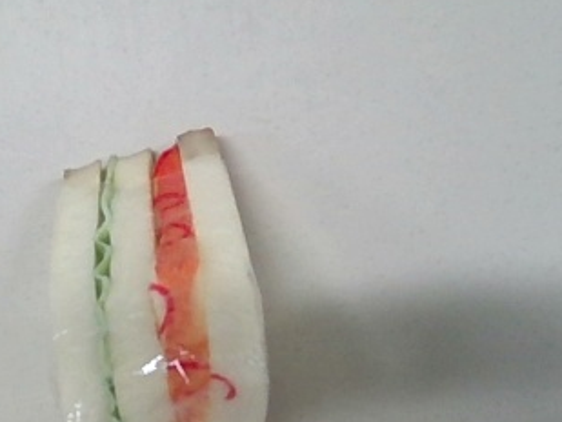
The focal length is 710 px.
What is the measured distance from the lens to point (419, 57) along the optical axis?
8.58 inches

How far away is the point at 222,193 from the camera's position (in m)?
0.188

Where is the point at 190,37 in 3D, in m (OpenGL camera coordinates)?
(-0.027, 0.051, -0.216)

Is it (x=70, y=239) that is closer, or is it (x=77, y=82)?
(x=70, y=239)

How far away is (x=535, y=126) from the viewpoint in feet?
0.719

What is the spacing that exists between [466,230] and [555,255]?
0.028m

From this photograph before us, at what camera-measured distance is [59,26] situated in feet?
0.705

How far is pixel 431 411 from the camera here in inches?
8.67

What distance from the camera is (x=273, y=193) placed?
21.8 centimetres

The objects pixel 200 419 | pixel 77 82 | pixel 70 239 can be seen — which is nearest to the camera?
pixel 200 419

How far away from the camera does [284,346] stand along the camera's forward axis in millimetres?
219

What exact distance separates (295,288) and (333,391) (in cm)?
3.5

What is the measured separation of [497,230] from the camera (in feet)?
0.720

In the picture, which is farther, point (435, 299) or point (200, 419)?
point (435, 299)

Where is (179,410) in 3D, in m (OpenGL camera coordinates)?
(-0.021, -0.042, -0.143)

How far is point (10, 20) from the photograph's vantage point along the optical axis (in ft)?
0.703

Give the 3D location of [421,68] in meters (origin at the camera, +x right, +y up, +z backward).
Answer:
(0.040, 0.041, -0.218)

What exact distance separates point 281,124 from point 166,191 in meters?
0.046

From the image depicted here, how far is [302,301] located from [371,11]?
87 millimetres

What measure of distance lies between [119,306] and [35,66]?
0.092 meters

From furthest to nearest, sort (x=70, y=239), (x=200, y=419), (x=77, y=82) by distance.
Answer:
(x=77, y=82), (x=70, y=239), (x=200, y=419)

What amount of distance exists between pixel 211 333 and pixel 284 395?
72 millimetres

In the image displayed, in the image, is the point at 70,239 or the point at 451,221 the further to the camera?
the point at 451,221
